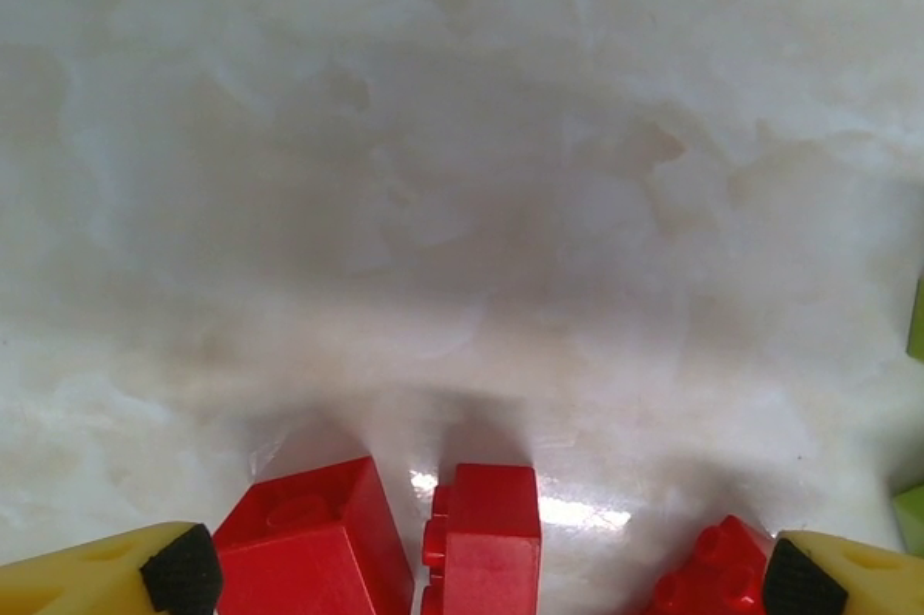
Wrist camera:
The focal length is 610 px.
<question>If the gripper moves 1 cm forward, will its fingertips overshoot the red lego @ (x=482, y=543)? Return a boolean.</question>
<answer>False</answer>
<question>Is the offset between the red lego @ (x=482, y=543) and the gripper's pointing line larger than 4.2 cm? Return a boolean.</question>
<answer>False</answer>
